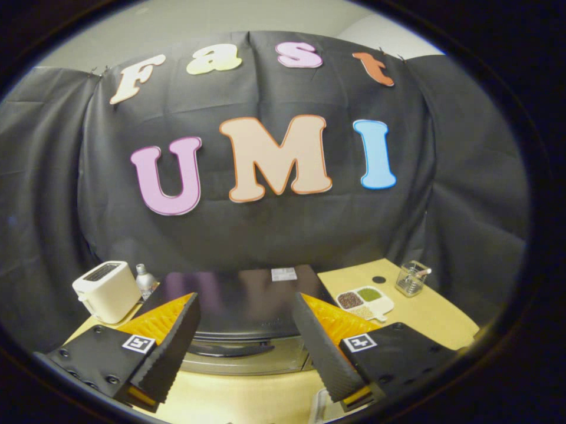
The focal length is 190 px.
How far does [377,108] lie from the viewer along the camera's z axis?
616 mm

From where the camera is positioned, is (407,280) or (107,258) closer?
(407,280)

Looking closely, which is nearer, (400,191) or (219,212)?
(219,212)

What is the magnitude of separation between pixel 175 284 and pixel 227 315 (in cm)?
14.9

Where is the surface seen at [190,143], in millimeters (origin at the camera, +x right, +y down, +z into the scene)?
(-294, -267, 549)

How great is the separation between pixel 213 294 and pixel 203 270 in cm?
41.8

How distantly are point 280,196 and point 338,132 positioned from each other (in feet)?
1.11

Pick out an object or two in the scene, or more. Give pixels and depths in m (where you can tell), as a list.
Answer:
- cream-white slot toaster [106,290]: 0.299 m
- white divided dish [364,301]: 0.476 m
- toaster oven [239,297]: 0.279 m
- clear glass jar [411,278]
- small bottle [144,280]: 0.376 m
- dark curved handle [230,350]

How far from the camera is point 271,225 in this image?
0.65m

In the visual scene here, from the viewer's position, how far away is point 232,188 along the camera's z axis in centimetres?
60.6

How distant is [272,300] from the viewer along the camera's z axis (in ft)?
0.90

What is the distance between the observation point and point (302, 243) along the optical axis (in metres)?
0.68

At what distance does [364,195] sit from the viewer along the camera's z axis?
68.6cm

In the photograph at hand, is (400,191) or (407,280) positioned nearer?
(407,280)

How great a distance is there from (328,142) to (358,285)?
0.57m

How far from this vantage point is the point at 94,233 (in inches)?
21.23

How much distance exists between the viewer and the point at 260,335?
0.639 feet

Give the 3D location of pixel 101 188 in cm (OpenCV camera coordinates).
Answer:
(-72.5, -12.7, 51.7)
